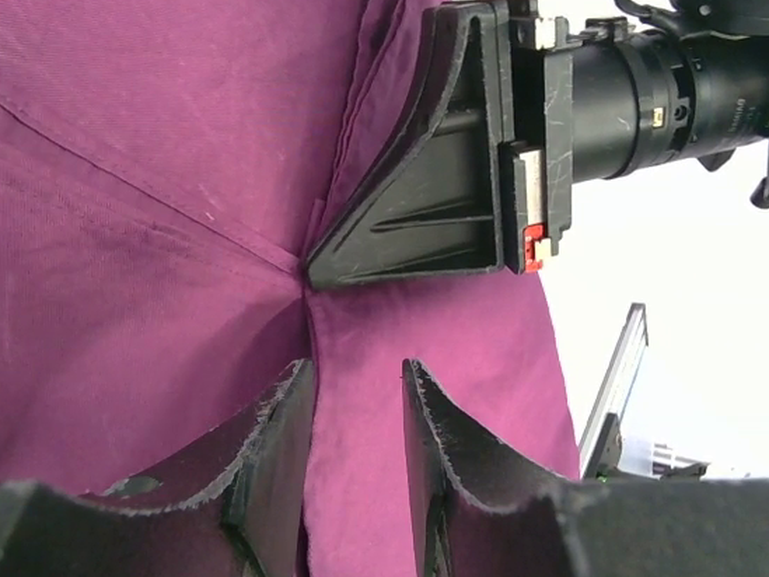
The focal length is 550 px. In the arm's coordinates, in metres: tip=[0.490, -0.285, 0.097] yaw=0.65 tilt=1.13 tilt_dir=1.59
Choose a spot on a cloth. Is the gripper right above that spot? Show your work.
Cloth: at (163, 109)
Going straight down, the gripper lands at: (192, 338)
Gap right in the picture ≈ -0.013 m
Gap up in the picture ≈ 0.078 m
Picture right, in the arm's axes = (cos(yaw), sin(yaw)) = (cos(0.65), sin(0.65)) = (0.796, 0.605)
Picture up, in the arm's axes = (-sin(yaw), cos(yaw)) = (-0.605, 0.796)
Move = gap right × picture right + gap up × picture up = -0.013 × (0.796, 0.605) + 0.078 × (-0.605, 0.796) = (-0.058, 0.054) m
Goal = tip + move = (0.490, -0.285) + (-0.058, 0.054) = (0.432, -0.231) m
Length of the move = √((-0.058)² + 0.054²) = 0.079 m
Lined up (within 0.02 m)? 0.079 ≥ 0.02, so no
